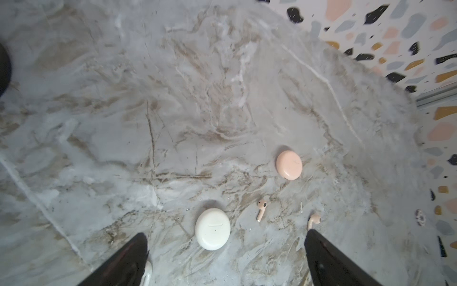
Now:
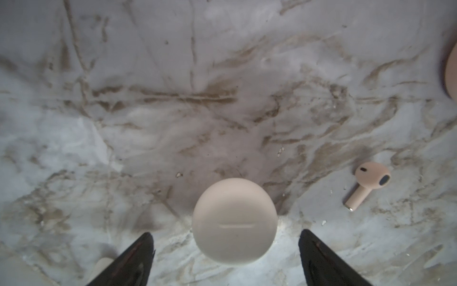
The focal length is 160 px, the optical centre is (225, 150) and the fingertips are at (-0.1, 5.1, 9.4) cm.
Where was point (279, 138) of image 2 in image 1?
[227, 191]
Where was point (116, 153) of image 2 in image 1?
[160, 200]
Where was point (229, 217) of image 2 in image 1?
[212, 222]
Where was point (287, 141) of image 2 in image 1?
[231, 192]
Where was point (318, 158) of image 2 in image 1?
[243, 199]
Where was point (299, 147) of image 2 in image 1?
[236, 195]
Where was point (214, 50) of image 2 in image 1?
[204, 160]
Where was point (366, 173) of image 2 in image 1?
[260, 203]
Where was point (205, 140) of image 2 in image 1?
[199, 193]
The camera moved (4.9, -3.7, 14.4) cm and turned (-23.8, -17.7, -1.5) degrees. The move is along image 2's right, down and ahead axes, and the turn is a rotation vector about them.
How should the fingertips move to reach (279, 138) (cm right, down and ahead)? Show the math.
Same point in image 1: (227, 191)
Lens distortion: small, but non-square pixels can throw off triangulation
Depth by eye ≈ 9.8 cm
Right of the camera = (x - centre x) · depth / focal length = (279 - 225) · 9.8 / 160 = 3.3 cm
Down from the camera = (y - centre y) · depth / focal length = (138 - 150) · 9.8 / 160 = -0.7 cm
Offset = (right, down, depth) - fingertips = (3.3, -0.7, 9.8) - (-0.1, 5.1, 9.4) = (3.4, -5.8, 0.4) cm
Would closing now pinch that exact spot? no
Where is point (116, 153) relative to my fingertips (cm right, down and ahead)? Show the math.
Same point in image 1: (160, 200)
Lens distortion: small
With the camera's turn undone = (160, 200) rotated by (23.8, 17.7, 1.5) degrees = (214, 129)
Shift in x = 214 - 116 = 98 px
Pixels from centre = 214 - 225 = -11 px
Depth = (focal length · move right - pixels from centre · move ahead) / shift = (160 · 4.9 - (-11) · 14.4) / 98 = (784 - (-158.4)) / 98 = 942.4 / 98 = 9.6 cm
Right of the camera = (x - centre x) · depth / focal length = (116 - 225) · 9.6 / 160 = -6.5 cm
Down from the camera = (y - centre y) · depth / focal length = (153 - 150) · 9.6 / 160 = 0.2 cm
Offset = (right, down, depth) - fingertips = (-6.5, 0.2, 9.6) - (-0.1, 5.1, 9.4) = (-6.4, -4.9, 0.2) cm
Would closing now pinch that exact spot? no
